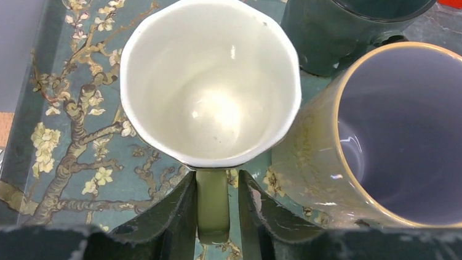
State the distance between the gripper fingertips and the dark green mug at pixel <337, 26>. 12.5 centimeters away.
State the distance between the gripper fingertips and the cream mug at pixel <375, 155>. 13.2 centimeters away.
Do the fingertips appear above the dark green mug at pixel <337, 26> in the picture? No.
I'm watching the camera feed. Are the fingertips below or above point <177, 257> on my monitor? The fingertips appear above point <177, 257> in the 2D image.
